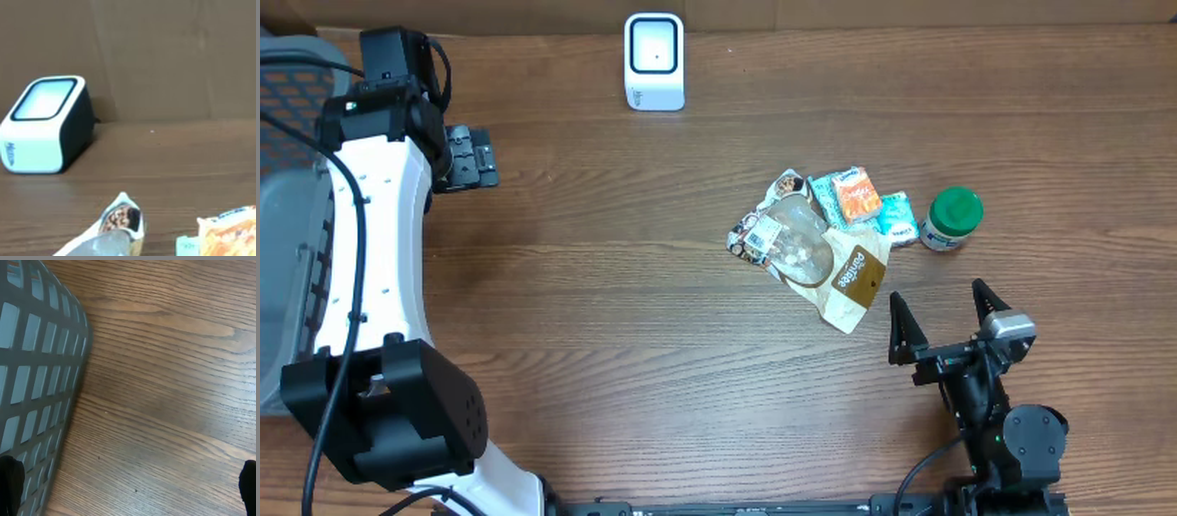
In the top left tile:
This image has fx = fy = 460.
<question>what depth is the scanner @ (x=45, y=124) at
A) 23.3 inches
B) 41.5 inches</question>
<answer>A) 23.3 inches</answer>
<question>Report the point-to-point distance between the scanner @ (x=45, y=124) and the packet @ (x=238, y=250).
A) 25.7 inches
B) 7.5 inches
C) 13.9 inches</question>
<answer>C) 13.9 inches</answer>
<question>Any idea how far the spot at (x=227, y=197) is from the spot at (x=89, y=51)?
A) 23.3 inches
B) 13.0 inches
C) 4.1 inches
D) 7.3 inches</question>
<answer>B) 13.0 inches</answer>
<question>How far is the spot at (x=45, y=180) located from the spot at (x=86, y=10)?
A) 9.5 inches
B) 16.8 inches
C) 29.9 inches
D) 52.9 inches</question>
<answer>A) 9.5 inches</answer>
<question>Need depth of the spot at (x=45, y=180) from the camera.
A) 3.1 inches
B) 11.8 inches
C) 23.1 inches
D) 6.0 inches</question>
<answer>C) 23.1 inches</answer>
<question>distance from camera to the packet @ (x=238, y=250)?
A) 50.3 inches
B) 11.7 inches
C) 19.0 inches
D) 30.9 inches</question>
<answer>B) 11.7 inches</answer>
